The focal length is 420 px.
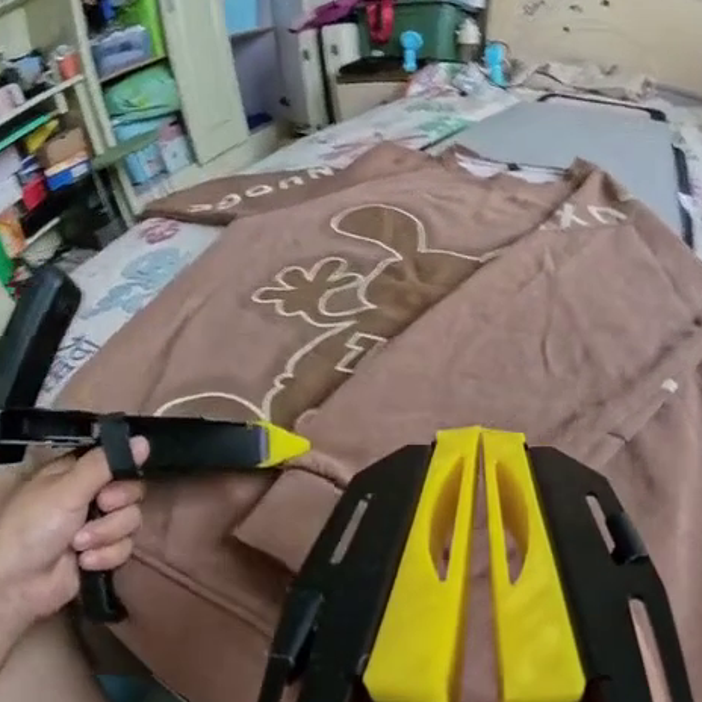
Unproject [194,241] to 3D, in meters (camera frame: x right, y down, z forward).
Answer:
(-0.258, -0.181, 0.693)

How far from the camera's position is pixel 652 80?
1.367 metres

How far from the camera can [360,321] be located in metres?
0.389

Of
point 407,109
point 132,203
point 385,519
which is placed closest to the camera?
point 385,519

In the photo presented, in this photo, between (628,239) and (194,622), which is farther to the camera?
(628,239)

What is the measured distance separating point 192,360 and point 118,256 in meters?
0.456

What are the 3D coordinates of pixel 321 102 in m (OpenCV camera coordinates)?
(-0.236, -1.381, 2.269)

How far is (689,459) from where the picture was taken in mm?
220

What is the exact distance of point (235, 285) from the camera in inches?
19.48

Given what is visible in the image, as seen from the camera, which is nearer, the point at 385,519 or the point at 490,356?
the point at 385,519

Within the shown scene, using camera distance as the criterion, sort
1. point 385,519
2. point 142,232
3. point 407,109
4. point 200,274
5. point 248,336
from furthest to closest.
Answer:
point 407,109, point 142,232, point 200,274, point 248,336, point 385,519

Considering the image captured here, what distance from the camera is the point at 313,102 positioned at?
2.274 meters

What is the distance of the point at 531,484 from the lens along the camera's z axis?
0.285 ft

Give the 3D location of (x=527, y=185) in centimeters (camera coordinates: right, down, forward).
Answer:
(24.1, -25.4, 57.9)

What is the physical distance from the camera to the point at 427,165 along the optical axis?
67.3 cm

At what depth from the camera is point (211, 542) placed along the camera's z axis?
258 millimetres

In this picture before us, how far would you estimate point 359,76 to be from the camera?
1932 mm

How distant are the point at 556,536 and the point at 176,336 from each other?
0.443 m

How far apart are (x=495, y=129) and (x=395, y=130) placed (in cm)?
25.5

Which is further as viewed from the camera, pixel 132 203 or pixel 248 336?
pixel 132 203

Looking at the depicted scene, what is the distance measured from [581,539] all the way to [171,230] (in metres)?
0.824

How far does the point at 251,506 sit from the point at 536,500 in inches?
8.95

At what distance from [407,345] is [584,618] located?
29.3cm
